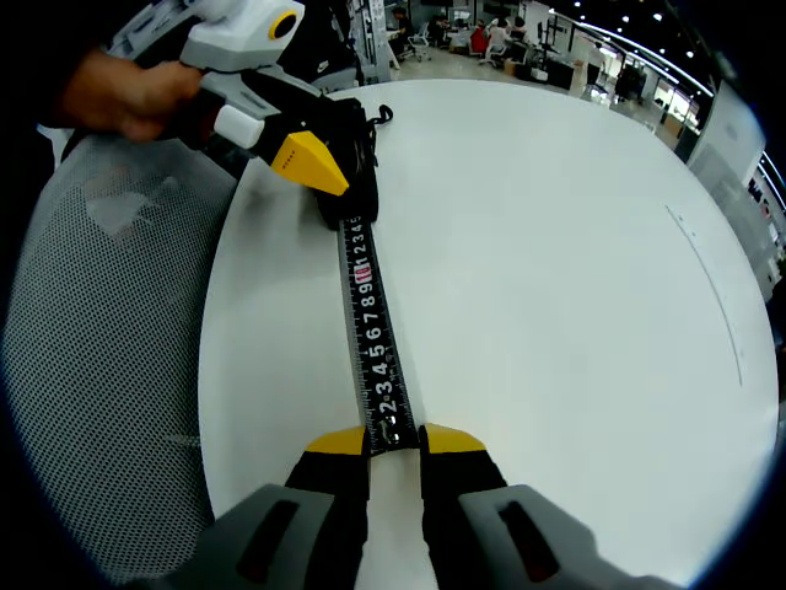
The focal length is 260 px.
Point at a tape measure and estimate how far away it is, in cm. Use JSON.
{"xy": [391, 427], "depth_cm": 10.8}
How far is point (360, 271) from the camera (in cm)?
15.9
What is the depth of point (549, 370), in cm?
13.3
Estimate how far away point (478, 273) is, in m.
0.165
